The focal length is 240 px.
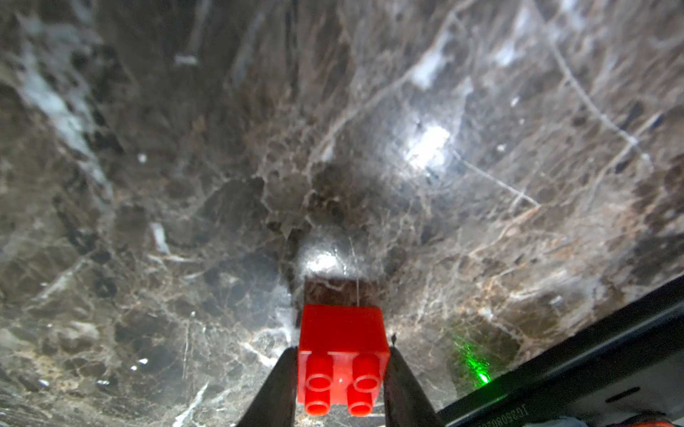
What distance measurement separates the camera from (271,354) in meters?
0.11

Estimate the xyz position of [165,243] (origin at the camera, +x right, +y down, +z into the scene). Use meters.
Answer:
(-0.060, 0.008, 0.083)

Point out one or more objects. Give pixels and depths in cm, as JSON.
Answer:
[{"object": "red brick", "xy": [342, 354], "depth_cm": 8.1}]

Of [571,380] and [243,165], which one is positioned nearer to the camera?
[243,165]

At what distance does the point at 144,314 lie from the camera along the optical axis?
0.10 m

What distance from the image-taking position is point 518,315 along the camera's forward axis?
107 mm

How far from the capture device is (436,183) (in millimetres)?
76

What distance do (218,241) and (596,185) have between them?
128 millimetres

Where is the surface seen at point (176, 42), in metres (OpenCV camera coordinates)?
(-0.039, -0.039, 0.057)

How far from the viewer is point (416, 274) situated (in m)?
0.09

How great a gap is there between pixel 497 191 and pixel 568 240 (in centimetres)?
3.8

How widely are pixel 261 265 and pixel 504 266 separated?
0.307 feet

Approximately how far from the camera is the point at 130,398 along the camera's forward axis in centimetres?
12.8

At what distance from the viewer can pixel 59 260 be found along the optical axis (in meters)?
0.09

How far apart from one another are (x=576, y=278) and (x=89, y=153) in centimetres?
17.5

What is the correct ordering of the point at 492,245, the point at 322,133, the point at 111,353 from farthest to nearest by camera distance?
the point at 111,353, the point at 492,245, the point at 322,133

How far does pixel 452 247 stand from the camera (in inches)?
3.47

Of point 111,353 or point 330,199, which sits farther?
point 111,353
